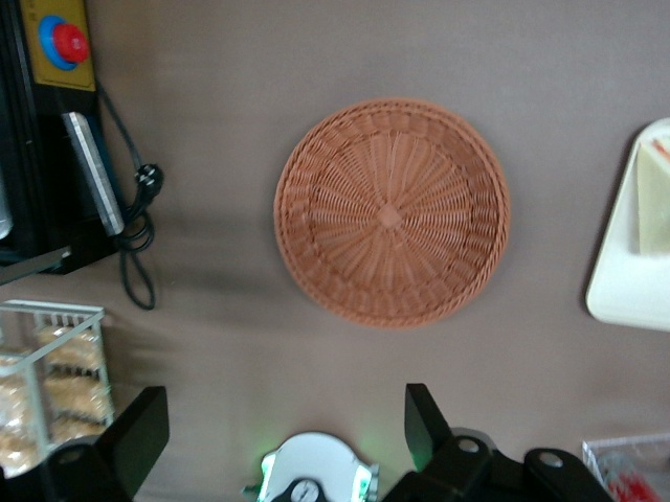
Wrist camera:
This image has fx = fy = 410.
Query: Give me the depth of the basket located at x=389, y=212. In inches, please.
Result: 21.6 in
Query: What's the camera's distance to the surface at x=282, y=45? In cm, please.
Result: 51.6 cm
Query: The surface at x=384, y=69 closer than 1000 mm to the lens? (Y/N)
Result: Y
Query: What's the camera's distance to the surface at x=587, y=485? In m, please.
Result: 0.089 m
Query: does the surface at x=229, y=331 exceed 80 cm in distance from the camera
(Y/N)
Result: N
